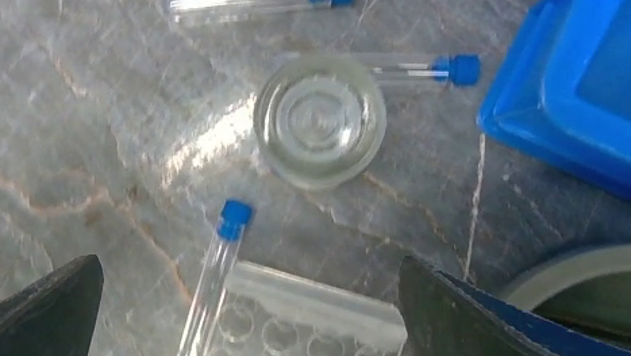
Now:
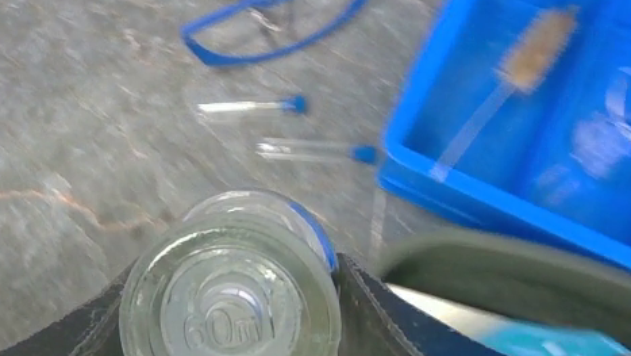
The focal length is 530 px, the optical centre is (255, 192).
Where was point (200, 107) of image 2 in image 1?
[173, 4]
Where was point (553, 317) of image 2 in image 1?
out of view
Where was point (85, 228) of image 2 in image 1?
[12, 214]
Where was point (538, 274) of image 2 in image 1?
out of view
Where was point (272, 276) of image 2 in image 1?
moved
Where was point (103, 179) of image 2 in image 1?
[28, 134]
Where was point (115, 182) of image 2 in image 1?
[47, 138]
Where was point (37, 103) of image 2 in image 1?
out of view
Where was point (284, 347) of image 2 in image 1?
moved
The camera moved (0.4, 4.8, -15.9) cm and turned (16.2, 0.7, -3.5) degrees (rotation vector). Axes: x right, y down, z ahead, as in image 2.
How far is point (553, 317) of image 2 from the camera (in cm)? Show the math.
Match in image 1: out of view, so can't triangulate
Depth ≈ 34.7 cm
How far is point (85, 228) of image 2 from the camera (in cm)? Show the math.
Match in image 1: (12, 214)
Lens distortion: small
With the camera's turn undone = (12, 214) rotated by (-16.2, -0.7, 3.5) degrees = (-14, 354)
Disparity in y = 354 − 228 = 126 px
Pixels from centre = 354 − 192 = 162 px
Depth = (focal length × move down − pixels from centre × move ahead) / disparity = (530 × 4.8 − 162 × (-15.9)) / 126 = (2544 − (-2575.8)) / 126 = 5119.8 / 126 = 40.6 cm
